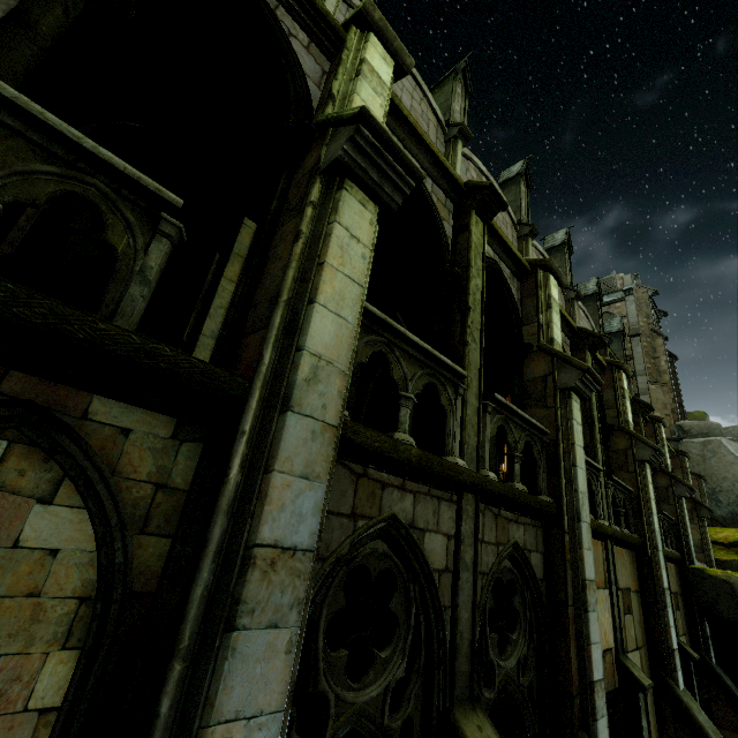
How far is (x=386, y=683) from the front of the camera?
3523 millimetres

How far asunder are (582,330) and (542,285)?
308cm

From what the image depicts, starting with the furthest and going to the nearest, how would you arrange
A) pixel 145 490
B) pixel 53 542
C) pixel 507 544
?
pixel 507 544, pixel 145 490, pixel 53 542

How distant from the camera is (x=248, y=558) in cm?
226

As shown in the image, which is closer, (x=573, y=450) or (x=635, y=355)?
(x=573, y=450)

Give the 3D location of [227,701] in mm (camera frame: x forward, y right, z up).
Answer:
(2010, -769, -1812)

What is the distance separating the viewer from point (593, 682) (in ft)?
17.7

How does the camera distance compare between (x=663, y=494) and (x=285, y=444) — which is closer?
(x=285, y=444)

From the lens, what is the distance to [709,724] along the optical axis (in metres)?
8.42

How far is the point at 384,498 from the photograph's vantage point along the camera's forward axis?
3.84 metres

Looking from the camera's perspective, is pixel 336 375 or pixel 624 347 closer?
pixel 336 375

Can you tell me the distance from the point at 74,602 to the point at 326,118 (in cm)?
455

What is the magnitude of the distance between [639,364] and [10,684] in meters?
37.6

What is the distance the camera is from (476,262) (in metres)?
6.45

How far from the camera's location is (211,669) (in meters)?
2.04

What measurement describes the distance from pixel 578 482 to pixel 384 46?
749 centimetres

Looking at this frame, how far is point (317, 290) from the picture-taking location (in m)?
3.06

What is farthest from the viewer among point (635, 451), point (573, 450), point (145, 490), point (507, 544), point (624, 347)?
point (624, 347)

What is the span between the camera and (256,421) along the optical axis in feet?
8.73

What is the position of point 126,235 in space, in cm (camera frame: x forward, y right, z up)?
(271, -178, 98)

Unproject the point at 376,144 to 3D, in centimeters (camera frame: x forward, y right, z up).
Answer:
(347, 7, 211)

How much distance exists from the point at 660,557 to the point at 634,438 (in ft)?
10.5

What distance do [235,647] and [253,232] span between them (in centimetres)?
599
